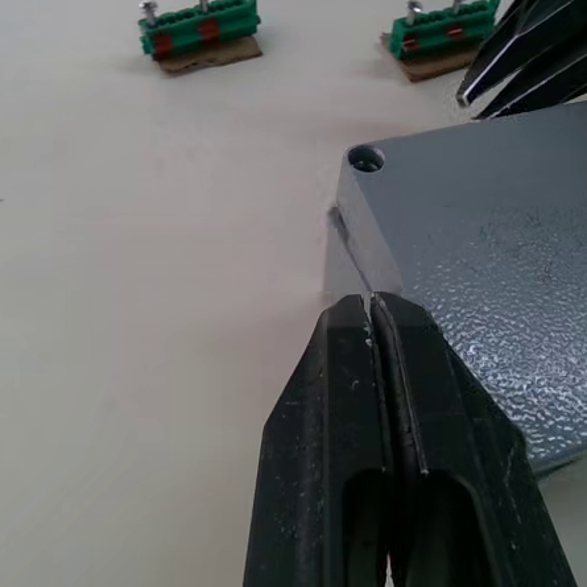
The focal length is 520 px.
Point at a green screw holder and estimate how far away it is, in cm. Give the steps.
Pixel: (443, 29)
Edges: (389, 44), (494, 17)
Size in the image = √((494 − 389)² + (44 − 17)²) = 108 px
Real size ≈ 4.5 cm
Distance from the camera = focal length × real size ÷ size in the image = 520 × 4.5 ÷ 108 = 21.7 cm
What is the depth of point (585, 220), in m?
0.11
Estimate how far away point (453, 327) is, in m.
0.10
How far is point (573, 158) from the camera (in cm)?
11.7
